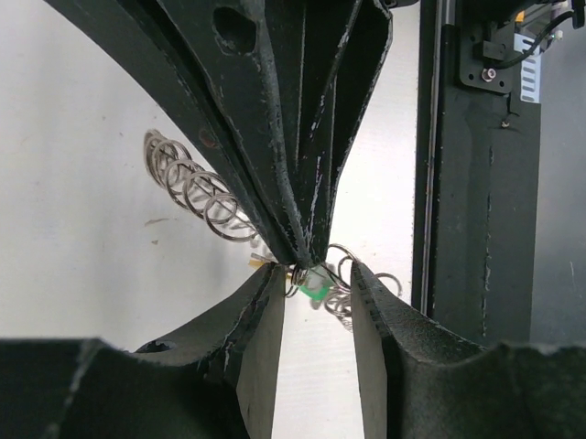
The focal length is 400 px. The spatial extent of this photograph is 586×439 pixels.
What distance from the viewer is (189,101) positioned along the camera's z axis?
0.089 m

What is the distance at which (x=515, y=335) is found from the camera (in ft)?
1.352

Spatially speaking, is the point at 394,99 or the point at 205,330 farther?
the point at 394,99

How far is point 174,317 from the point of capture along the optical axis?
1.055 ft

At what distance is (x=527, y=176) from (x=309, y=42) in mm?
406

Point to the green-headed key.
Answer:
(314, 291)

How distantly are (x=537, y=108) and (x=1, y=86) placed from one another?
494 mm

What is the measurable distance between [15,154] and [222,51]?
28.5cm

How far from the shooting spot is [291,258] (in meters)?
0.124

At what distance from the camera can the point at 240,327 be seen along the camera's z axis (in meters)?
0.085

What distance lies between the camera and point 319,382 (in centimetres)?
35.3

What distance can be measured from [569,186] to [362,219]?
0.267m

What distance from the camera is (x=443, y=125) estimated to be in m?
0.391

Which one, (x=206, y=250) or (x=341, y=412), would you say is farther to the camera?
(x=341, y=412)

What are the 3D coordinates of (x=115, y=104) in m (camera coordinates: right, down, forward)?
(-0.134, -0.087, 0.311)

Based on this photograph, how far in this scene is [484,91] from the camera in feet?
1.319

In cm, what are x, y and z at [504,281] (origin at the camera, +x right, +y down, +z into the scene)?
(22.7, 6.6, 40.9)

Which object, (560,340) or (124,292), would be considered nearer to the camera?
(124,292)
